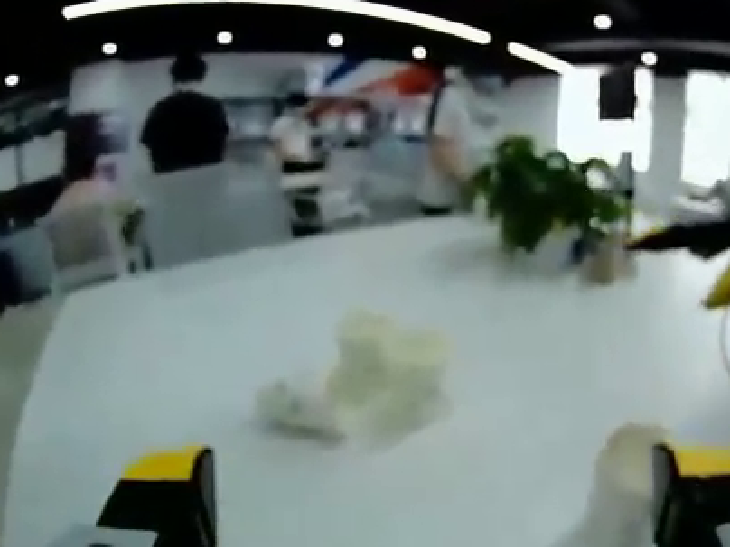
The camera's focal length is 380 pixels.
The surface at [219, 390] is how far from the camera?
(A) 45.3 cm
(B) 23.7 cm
A
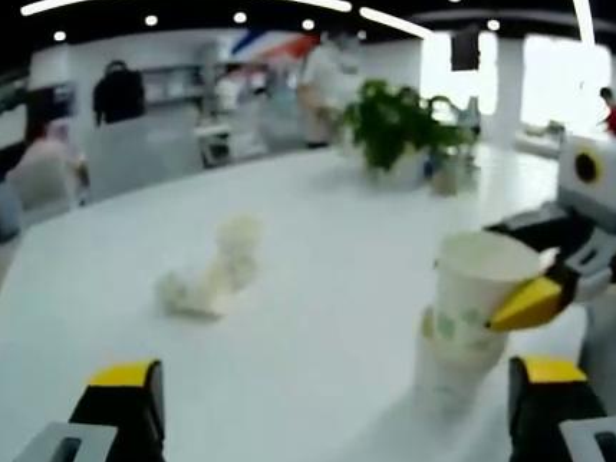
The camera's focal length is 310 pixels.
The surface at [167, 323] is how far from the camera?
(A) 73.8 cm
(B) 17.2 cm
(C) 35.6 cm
C
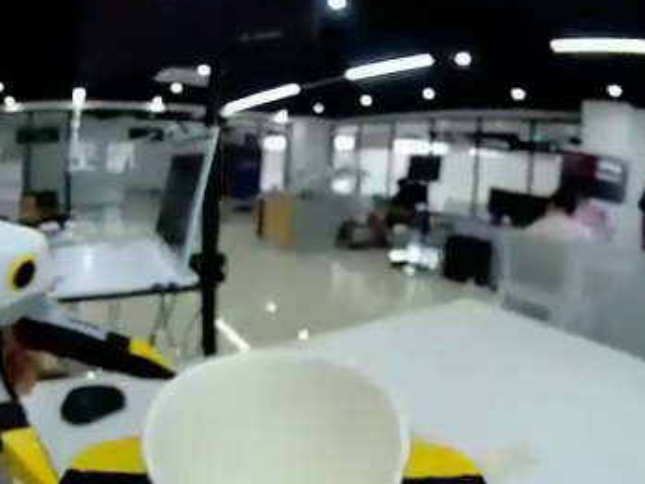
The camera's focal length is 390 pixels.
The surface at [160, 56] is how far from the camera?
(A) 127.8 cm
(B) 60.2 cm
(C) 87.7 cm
B
